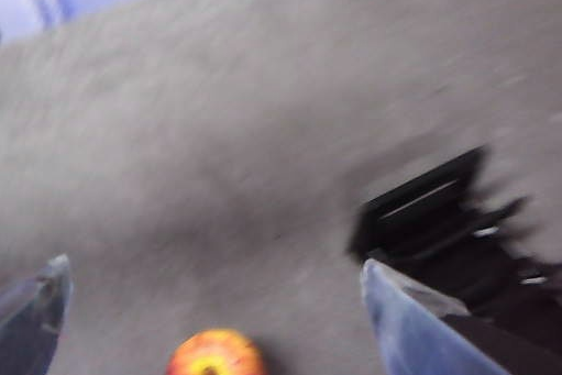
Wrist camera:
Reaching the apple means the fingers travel 0.1 centimetres to the left, 15.9 centimetres down and 14.3 centimetres forward.
